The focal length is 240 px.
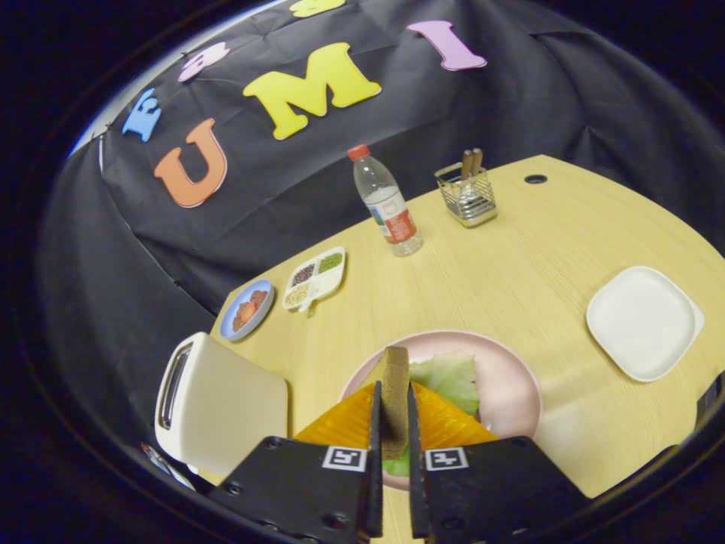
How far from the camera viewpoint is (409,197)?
728 millimetres

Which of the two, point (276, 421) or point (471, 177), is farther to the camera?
point (471, 177)

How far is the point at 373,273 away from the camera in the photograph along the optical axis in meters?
0.44

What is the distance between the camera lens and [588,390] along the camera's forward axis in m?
0.12

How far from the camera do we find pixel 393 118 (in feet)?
1.89

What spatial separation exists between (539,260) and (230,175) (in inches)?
34.19

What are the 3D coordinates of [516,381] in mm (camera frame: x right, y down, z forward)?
(136, 116, 167)

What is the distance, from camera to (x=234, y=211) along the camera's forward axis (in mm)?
726

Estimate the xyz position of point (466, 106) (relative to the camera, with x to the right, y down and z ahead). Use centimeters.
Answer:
(28.6, -59.9, 52.6)

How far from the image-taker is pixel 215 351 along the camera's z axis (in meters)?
0.22

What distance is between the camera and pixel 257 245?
2.628 feet

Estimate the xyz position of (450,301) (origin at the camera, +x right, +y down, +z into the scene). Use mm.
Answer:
(115, 45, 305)

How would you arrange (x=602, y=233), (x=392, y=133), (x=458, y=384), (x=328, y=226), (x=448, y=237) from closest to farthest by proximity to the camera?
1. (x=458, y=384)
2. (x=602, y=233)
3. (x=448, y=237)
4. (x=392, y=133)
5. (x=328, y=226)

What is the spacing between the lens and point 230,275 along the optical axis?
2.797 ft

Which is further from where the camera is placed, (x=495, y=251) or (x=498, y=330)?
(x=495, y=251)

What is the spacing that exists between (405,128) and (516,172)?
0.35m

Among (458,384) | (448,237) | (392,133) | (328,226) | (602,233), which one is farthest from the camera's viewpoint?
(328,226)

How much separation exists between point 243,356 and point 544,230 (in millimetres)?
631

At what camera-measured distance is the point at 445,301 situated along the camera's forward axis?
31.0cm

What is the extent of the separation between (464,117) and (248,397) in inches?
35.52

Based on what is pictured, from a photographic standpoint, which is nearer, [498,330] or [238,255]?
[498,330]

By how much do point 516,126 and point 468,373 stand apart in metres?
0.85

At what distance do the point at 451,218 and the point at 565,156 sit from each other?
2.154 ft
